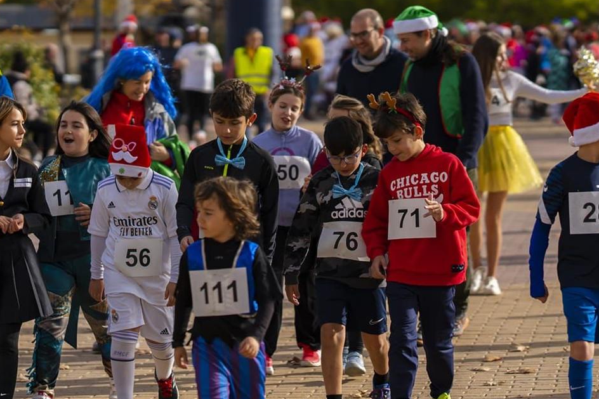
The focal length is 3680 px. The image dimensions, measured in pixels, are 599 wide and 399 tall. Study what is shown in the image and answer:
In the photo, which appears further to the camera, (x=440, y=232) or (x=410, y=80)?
(x=410, y=80)

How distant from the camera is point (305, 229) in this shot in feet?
60.4

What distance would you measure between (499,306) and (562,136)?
126 feet

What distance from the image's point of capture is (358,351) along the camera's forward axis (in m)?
21.0

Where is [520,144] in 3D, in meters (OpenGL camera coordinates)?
(1.62, 0.40, -26.93)

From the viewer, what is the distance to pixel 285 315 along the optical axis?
1037 inches

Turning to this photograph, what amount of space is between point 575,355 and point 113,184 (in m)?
2.69

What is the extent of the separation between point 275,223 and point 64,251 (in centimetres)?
142

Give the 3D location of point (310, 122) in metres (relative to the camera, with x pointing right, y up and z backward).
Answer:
(0.22, 1.56, -74.10)

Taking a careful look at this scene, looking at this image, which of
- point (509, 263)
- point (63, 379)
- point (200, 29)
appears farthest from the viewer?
point (200, 29)

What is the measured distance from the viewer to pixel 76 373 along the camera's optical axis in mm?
21590

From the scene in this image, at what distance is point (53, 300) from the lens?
19.3m

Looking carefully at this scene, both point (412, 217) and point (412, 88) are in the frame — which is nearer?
point (412, 217)

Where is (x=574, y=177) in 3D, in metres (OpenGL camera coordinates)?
(1.25, 0.10, -16.72)

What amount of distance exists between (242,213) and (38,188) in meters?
3.26

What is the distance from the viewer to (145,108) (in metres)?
21.7

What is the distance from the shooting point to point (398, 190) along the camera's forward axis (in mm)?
17280

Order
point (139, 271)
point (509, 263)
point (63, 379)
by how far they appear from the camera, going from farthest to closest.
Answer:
point (509, 263), point (63, 379), point (139, 271)

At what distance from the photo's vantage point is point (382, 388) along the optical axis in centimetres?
1850

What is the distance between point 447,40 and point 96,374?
3078 millimetres

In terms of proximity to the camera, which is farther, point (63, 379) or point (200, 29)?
point (200, 29)

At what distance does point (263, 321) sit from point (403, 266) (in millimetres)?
2157

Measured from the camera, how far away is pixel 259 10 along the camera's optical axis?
61.5m
